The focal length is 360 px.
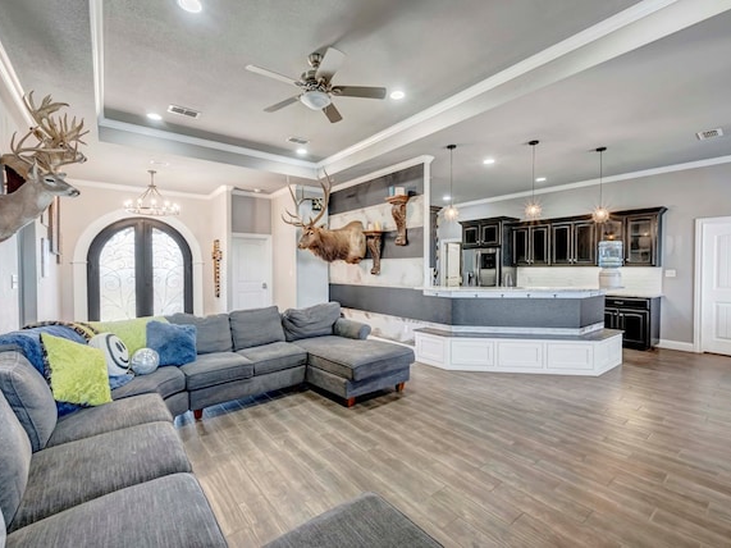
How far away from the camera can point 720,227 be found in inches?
227

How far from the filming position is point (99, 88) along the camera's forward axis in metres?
3.49

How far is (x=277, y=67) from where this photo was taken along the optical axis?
3346mm

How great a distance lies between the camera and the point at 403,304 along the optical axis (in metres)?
5.81

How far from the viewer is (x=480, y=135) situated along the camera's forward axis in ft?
14.7

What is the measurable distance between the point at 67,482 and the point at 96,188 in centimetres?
654

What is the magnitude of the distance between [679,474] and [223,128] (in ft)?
18.6

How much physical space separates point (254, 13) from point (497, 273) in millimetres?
6781

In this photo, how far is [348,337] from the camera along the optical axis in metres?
4.48

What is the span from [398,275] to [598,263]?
380 cm

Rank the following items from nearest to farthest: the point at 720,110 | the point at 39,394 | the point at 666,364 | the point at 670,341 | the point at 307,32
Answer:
the point at 39,394
the point at 307,32
the point at 720,110
the point at 666,364
the point at 670,341

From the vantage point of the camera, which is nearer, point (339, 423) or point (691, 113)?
point (339, 423)

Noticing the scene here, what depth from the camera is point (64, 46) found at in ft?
8.21

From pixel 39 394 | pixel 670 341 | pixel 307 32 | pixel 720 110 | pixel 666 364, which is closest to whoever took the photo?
pixel 39 394

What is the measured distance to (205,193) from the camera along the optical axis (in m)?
7.45

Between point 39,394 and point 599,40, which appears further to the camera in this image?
point 599,40

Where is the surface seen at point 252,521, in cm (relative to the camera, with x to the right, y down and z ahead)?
(-63, 138, 199)

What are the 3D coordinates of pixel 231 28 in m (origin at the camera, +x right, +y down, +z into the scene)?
(-1.06, -1.92, 2.79)

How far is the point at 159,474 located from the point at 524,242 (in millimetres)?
7822

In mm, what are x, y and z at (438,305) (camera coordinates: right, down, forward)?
(1032, 449, 5217)

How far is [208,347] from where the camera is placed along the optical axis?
3.68 meters

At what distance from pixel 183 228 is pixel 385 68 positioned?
5.57 metres

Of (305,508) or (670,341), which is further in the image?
(670,341)
